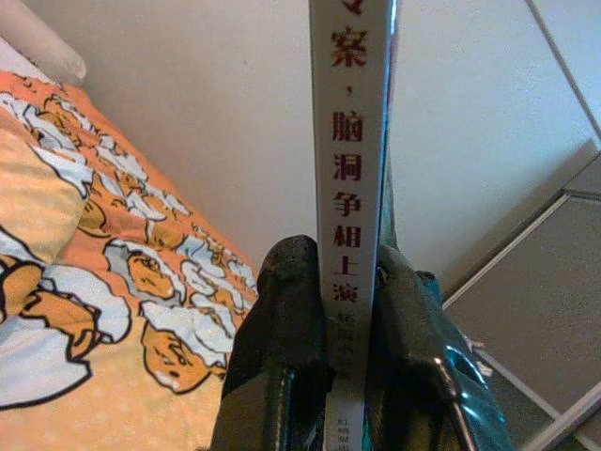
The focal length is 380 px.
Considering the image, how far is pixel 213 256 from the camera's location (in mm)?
1111

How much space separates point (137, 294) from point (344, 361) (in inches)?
24.21

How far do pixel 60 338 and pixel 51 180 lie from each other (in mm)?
219

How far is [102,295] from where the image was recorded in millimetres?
527

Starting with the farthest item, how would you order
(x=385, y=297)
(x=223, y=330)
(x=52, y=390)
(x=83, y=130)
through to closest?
(x=83, y=130), (x=223, y=330), (x=52, y=390), (x=385, y=297)

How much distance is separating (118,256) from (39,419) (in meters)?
0.36

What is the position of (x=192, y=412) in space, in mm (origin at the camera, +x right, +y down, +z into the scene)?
(-147, 242, 499)

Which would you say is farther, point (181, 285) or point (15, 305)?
point (181, 285)

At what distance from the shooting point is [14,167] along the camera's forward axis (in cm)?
46.9

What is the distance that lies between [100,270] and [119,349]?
15.5cm

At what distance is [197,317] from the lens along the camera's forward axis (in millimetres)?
728

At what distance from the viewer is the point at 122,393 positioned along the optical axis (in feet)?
1.42

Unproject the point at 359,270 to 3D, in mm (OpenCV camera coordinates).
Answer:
(10, 7, 66)

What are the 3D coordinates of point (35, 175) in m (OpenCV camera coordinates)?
(-0.347, -0.068, 0.489)

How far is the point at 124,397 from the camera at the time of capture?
1.406 ft

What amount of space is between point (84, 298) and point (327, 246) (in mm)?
521

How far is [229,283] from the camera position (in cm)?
105.5

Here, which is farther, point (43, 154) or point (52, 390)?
point (43, 154)

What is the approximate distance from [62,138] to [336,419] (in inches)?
38.05

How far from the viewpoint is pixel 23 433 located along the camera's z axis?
321 mm

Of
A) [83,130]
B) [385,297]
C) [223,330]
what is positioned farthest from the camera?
[83,130]

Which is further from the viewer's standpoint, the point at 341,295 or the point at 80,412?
the point at 80,412

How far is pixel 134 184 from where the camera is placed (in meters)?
1.03
